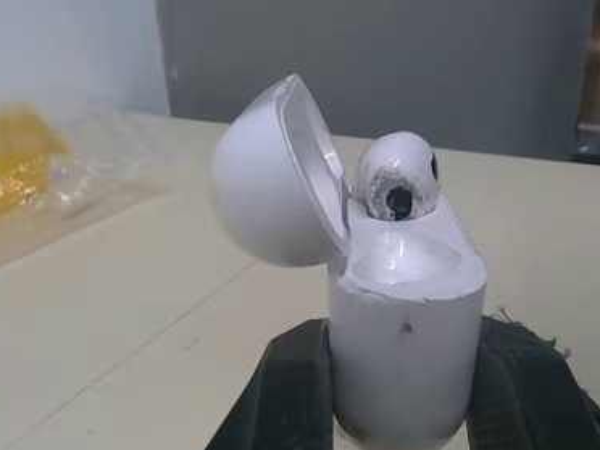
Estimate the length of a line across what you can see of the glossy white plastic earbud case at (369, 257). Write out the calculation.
Physical span ≈ 5.0 cm
Edges: (269, 88), (463, 416)
Span in pixels = √((463 − 269)² + (416 − 88)²) = 381 px
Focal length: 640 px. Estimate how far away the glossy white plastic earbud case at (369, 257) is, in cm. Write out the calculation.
Distance = focal length × physical span / span in pixels = 640 × 5.0 / 381 = 8.4 cm
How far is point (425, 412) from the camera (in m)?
0.08
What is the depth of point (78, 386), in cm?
29.8
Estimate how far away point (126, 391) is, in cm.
29.2
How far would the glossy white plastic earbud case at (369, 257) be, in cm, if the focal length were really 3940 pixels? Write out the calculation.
Distance = focal length × physical span / span in pixels = 3940 × 5.0 / 381 = 51.7 cm
